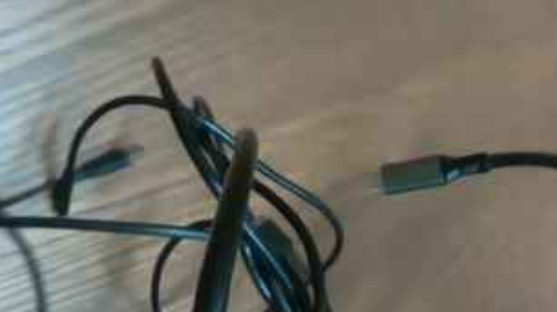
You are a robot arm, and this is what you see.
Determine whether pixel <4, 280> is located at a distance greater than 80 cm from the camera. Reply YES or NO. NO
